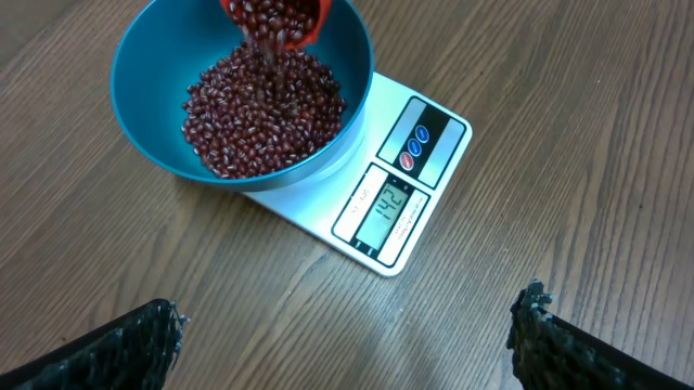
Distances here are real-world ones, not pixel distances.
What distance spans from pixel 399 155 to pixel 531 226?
125 millimetres

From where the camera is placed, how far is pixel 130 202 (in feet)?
0.99

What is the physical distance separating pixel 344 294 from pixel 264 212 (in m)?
0.10

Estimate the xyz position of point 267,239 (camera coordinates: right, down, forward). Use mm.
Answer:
(-67, 36, 290)

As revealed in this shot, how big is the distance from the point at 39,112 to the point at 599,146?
1.709 ft

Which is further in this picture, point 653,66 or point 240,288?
point 653,66

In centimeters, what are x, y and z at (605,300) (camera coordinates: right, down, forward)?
(19.9, 8.1, 27.1)

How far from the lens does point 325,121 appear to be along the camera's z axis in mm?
266

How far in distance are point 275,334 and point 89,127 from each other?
260 mm

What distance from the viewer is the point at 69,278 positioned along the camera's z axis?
0.28 meters

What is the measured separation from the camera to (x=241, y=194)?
30.4cm

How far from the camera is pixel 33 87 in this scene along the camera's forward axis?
34.2 cm

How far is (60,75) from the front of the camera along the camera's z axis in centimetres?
34.6

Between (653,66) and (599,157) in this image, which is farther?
(653,66)

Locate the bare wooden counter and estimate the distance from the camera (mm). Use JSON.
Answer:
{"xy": [607, 130], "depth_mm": 316}

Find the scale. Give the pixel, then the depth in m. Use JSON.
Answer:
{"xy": [403, 186], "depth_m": 0.284}

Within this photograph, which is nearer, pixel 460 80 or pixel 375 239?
pixel 375 239

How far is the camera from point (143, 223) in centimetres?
29.7

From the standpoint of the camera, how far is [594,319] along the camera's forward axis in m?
0.27
